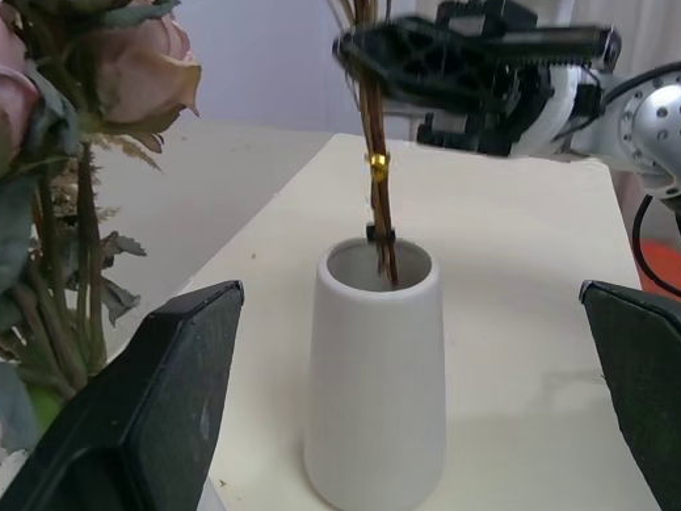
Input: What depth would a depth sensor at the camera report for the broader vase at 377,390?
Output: around 22.9 centimeters
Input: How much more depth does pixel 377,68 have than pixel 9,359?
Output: around 5.0 centimeters
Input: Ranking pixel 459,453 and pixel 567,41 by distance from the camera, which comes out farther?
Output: pixel 459,453
